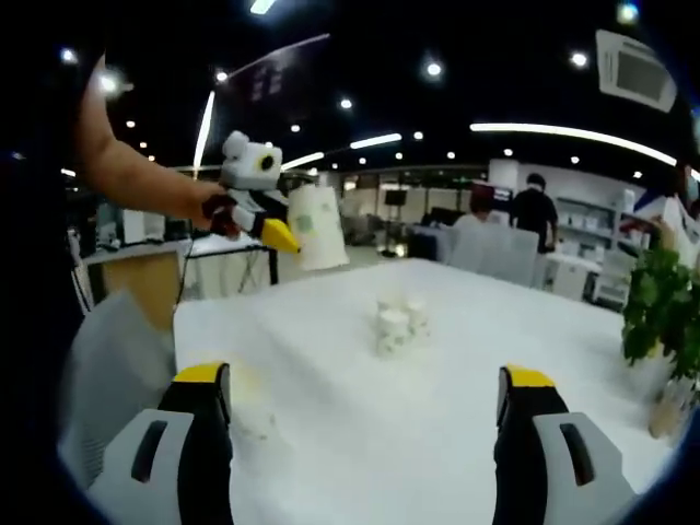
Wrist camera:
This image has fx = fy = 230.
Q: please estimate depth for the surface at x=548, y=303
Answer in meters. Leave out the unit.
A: 0.685
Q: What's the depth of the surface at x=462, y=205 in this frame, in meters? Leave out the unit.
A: 5.116
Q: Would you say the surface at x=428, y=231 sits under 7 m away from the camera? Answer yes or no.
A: yes
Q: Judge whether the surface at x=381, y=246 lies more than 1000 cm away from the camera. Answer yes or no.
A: no
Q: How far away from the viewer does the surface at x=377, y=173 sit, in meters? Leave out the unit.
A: 5.466
